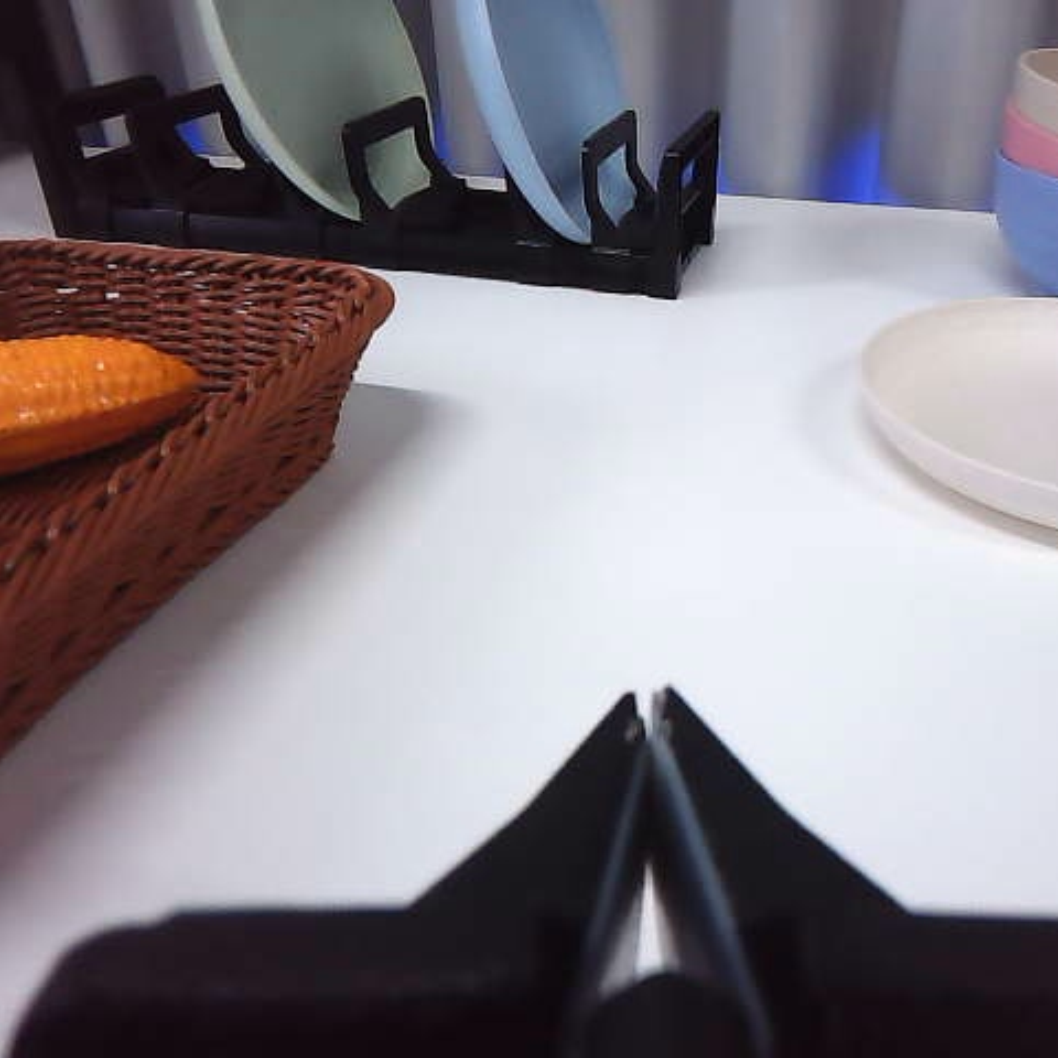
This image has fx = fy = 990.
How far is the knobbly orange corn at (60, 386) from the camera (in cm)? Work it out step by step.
True size: about 4.3 cm
Edge pixels: (56, 339), (67, 457)
Apparent size = sqrt((67 - 56)^2 + (457 - 339)^2) = 119 px
Depth = focal length * true size / apparent size = 990 * 4.3 / 119 = 35.8 cm
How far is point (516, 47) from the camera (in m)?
0.579
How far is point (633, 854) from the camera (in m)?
0.103
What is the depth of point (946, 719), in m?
0.287
